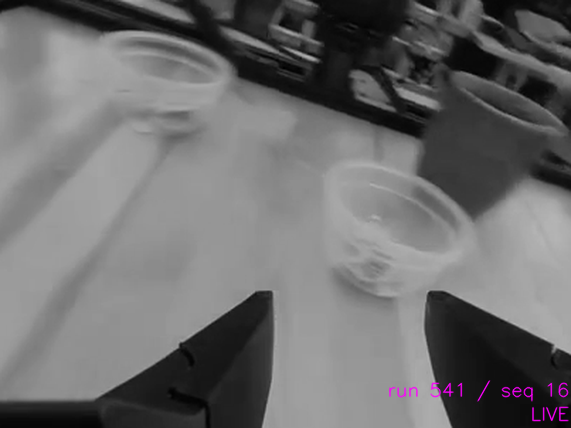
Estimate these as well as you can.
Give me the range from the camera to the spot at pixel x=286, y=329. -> Its depth is about 261 millimeters.
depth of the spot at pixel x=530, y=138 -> The camera is 343 millimeters from the spot at pixel x=530, y=138.
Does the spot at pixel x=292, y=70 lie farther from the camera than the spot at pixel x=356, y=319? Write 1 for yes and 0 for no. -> 1
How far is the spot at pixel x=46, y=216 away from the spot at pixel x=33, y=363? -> roughly 105 millimeters
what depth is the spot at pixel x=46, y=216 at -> Somewhere near 279 millimeters.
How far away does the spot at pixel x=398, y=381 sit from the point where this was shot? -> 253 millimeters.
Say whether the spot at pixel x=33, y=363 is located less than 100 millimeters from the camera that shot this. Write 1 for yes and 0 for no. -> 0
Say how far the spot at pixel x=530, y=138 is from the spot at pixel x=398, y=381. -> Just about 217 millimeters.
